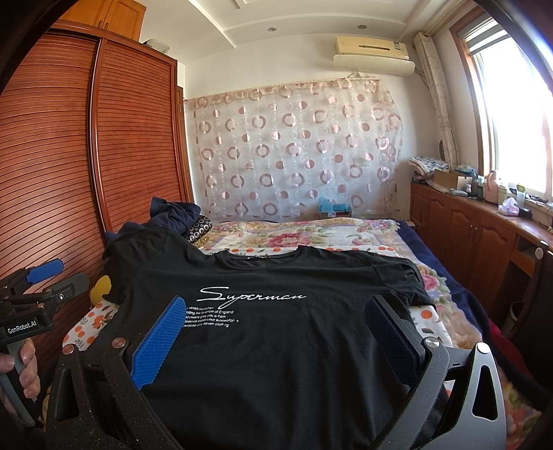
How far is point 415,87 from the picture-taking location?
1534mm

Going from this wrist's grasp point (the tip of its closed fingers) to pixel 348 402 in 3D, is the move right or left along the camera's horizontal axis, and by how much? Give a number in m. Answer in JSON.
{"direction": "right", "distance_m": 0.092}

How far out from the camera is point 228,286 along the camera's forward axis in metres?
0.49

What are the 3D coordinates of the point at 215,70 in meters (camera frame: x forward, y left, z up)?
(1.845, 0.695, 1.887)

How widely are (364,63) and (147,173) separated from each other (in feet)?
6.96

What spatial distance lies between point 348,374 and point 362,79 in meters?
2.42

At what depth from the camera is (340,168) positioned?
6.833 ft

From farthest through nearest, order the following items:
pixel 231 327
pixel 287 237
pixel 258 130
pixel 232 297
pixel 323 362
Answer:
pixel 258 130 → pixel 287 237 → pixel 232 297 → pixel 231 327 → pixel 323 362

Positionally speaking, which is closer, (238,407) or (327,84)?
(238,407)

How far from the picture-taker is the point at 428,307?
0.34 meters

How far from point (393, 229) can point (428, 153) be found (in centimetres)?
126.8

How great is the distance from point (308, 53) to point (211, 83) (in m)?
1.12

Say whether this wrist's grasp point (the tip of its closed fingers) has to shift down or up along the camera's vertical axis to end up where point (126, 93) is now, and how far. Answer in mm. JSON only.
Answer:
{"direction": "up", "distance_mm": 780}

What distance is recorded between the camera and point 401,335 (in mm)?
76

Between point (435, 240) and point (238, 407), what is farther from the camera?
point (435, 240)

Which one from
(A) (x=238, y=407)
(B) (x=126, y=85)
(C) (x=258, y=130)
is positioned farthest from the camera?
(C) (x=258, y=130)

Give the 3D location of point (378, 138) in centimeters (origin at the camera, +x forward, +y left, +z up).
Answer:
(186.4, -105.0, 98.7)

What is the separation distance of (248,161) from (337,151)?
949 mm

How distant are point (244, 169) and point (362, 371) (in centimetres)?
226.1

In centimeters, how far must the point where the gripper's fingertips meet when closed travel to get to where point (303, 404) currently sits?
20.3

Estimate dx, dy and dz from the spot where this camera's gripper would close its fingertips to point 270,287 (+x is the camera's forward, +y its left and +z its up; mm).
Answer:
(357, 15, -83)

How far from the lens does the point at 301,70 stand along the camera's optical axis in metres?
1.74

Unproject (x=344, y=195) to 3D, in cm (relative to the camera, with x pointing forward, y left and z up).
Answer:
(216.4, -72.0, 41.9)

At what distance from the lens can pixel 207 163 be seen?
2292mm

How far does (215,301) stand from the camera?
0.45 m

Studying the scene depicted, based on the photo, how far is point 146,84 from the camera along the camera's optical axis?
86.2 cm
